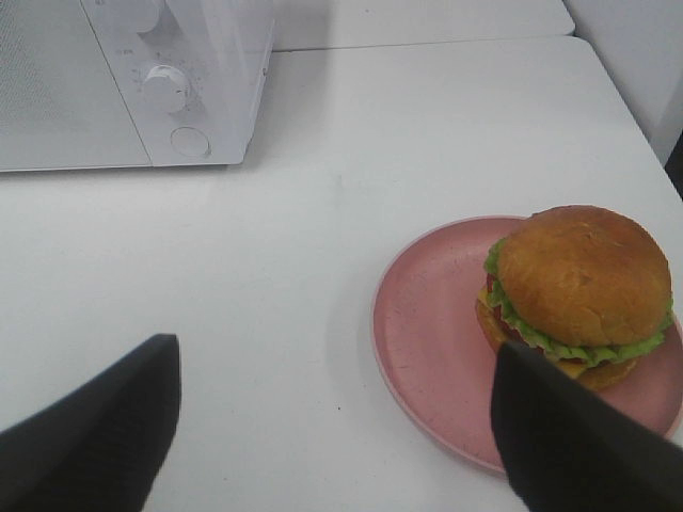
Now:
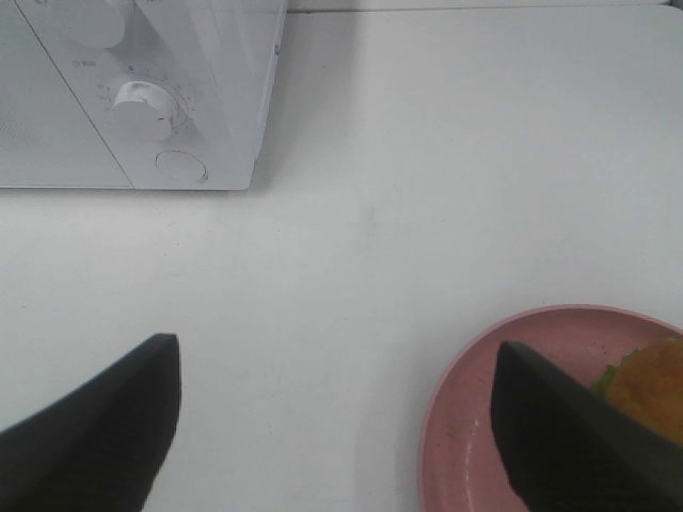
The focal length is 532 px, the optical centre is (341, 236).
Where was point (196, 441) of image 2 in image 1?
[200, 329]
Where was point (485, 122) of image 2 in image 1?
[427, 117]
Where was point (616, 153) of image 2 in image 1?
[527, 132]
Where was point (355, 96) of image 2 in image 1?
[327, 104]
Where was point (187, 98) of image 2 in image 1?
[197, 79]
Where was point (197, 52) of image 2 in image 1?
[206, 40]
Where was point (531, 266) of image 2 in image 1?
[462, 206]
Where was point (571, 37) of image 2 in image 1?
[494, 61]
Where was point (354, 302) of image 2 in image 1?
[325, 235]
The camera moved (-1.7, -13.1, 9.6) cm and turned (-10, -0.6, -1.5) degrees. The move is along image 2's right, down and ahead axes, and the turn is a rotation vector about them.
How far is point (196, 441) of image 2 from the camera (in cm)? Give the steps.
Match in image 1: (200, 329)
Lens distortion: small
Corrected for the turn = (200, 329) rotated by (10, 0.6, 1.5) degrees = (207, 232)
Disparity in y = 232 − 441 = -209 px
Pixels from centre = 232 − 236 = -4 px
Depth = (focal length × move down − pixels from centre × move ahead) / disparity = (532 × (-13.1) − (-4) × 9.6) / (-209) = (-6969.2 − (-38.4)) / (-209) = -6930.8 / (-209) = 33.2 cm
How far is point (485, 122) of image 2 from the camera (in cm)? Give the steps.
Match in image 1: (427, 117)
Lens distortion: small
Corrected for the turn = (427, 117) rotated by (10, 0.6, 1.5) degrees = (442, 17)
Disparity in y = 17 − 122 = -105 px
Pixels from centre = 17 − 236 = -219 px
Depth = (focal length × move down − pixels from centre × move ahead) / disparity = (532 × (-13.1) − (-219) × 9.6) / (-105) = (-6969.2 − (-2102.4)) / (-105) = -4866.8 / (-105) = 46.4 cm
